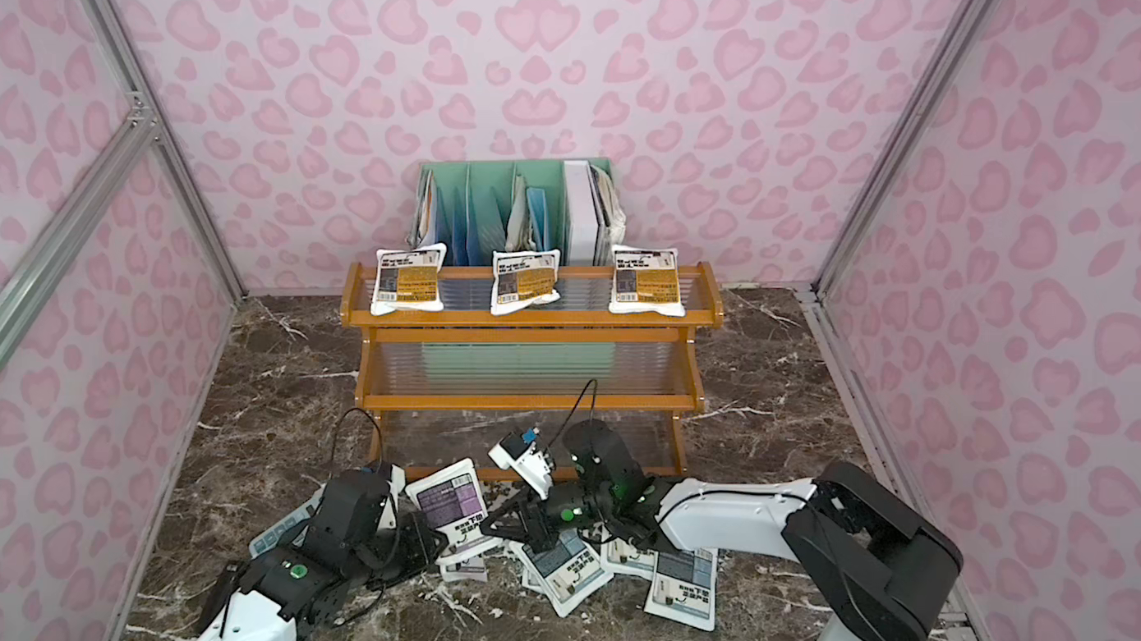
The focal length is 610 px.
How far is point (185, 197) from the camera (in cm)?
106.2
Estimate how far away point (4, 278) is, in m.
0.70
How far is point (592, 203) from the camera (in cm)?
98.7
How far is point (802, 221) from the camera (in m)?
1.16
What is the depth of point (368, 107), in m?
0.99
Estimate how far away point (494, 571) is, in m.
0.88
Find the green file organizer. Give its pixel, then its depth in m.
(574, 208), 0.976 m
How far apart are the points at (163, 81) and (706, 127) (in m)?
0.86
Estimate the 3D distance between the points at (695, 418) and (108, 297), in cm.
93.4
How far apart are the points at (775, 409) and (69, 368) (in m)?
1.07
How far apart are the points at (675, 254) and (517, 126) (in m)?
0.36
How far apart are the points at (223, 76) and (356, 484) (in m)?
0.69
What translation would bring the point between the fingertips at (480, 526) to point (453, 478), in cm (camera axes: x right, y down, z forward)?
-3.9, -5.7, 2.7
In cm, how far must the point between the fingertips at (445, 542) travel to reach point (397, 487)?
10.6
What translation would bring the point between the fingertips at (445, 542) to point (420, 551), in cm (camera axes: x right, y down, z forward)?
-2.1, -2.3, -10.1
